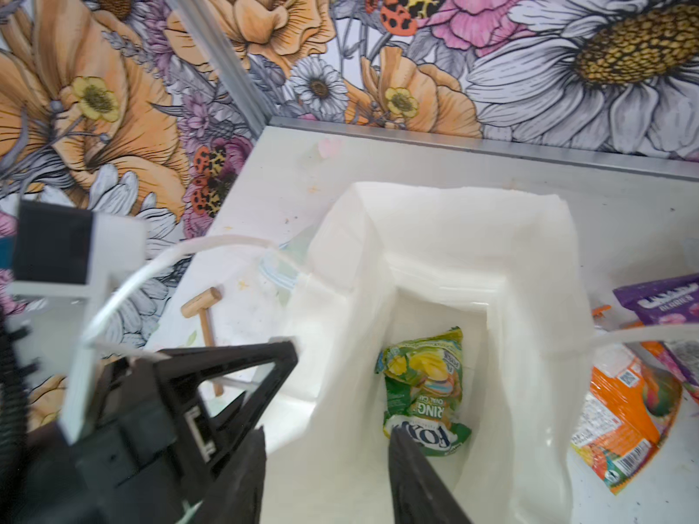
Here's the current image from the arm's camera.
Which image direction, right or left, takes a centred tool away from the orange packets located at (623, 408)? Left
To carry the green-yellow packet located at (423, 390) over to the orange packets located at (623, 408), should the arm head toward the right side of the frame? Yes
